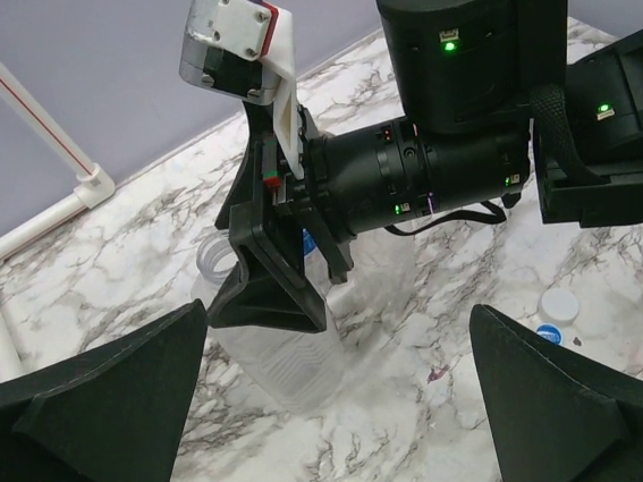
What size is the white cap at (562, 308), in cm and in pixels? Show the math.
True span ≈ 3.9 cm
Edges: (540, 300), (577, 313)
Span in the image = sqrt((577 - 540)^2 + (313 - 300)^2) = 39 px
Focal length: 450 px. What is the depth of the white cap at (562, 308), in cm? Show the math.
Depth = focal length * true span / span in the image = 450 * 3.9 / 39 = 45.0 cm
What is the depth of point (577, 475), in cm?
7.8
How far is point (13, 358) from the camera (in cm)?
50.2
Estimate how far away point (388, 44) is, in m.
0.183
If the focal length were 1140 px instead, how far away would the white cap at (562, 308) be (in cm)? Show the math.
Depth = focal length * true span / span in the image = 1140 * 3.9 / 39 = 114.0 cm
